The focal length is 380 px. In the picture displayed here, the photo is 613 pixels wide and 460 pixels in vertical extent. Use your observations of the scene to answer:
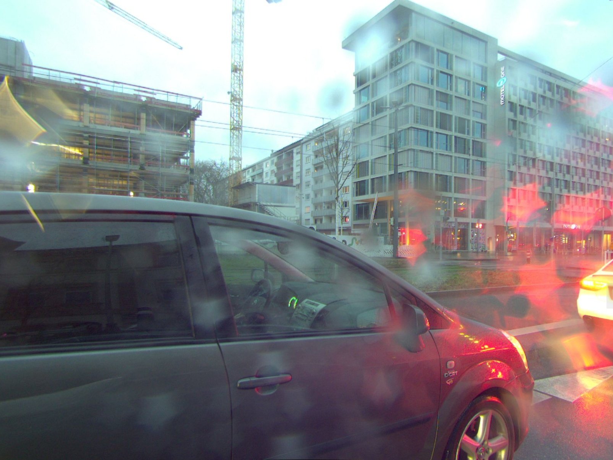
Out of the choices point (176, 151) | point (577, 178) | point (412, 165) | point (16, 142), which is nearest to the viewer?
point (16, 142)

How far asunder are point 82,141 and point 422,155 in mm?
44131

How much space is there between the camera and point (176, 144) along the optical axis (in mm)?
45450

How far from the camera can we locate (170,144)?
45.2m

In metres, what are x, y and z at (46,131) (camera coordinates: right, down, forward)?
(-24.72, -8.95, 35.99)

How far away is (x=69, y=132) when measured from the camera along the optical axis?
40.2 m

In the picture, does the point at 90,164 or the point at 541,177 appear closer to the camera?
the point at 90,164

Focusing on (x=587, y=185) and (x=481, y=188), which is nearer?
(x=481, y=188)

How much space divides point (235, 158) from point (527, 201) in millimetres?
51986

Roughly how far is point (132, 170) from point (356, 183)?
37453 mm

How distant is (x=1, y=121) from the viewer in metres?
35.9

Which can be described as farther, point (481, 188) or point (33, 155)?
point (481, 188)

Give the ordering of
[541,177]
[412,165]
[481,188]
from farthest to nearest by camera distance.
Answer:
[541,177] > [481,188] > [412,165]

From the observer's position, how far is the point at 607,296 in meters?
5.35

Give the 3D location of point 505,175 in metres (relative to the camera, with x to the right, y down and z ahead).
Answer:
(33.14, -8.73, 62.87)

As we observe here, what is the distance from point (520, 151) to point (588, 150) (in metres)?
24.5

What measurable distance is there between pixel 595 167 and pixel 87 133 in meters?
92.2

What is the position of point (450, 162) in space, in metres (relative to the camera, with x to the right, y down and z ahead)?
(22.68, -10.19, 59.37)

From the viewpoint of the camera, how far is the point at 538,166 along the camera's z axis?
6849 cm

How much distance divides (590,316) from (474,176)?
62.4 metres

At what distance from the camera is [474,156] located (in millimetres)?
62289

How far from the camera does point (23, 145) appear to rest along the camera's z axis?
36.7 m

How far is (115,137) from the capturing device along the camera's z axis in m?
42.4
